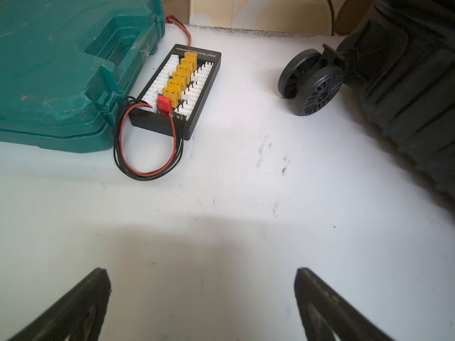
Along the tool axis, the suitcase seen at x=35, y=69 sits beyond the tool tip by 119 mm.
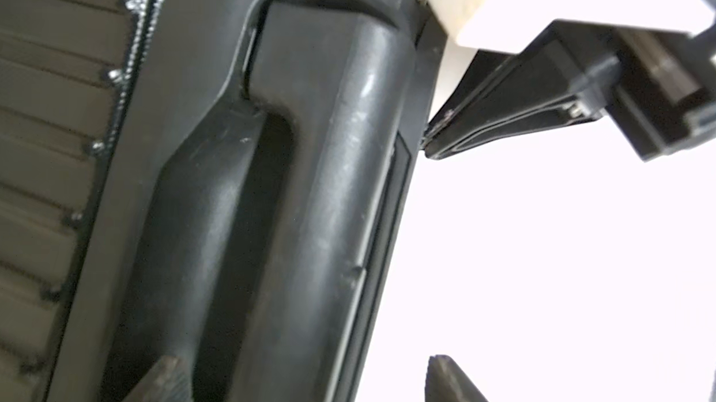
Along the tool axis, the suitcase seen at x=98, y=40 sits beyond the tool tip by 47 mm.
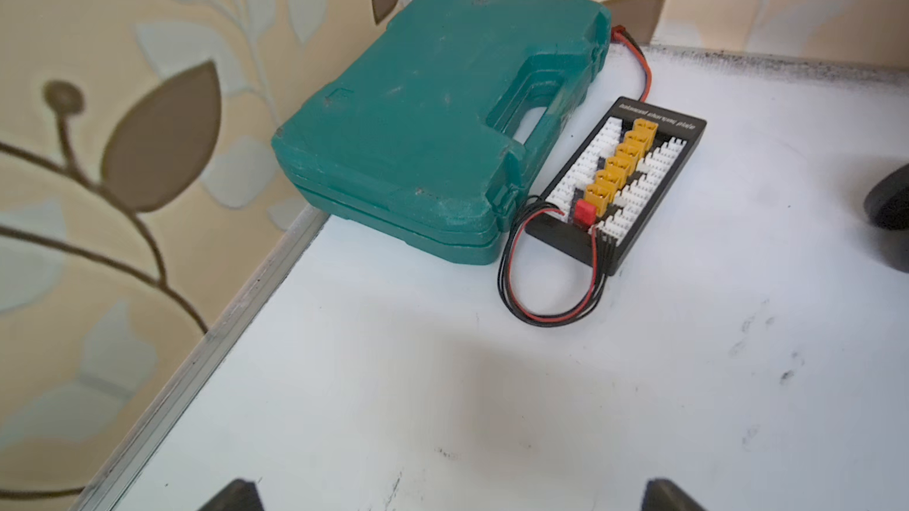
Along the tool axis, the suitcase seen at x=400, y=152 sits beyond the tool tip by 205 mm.
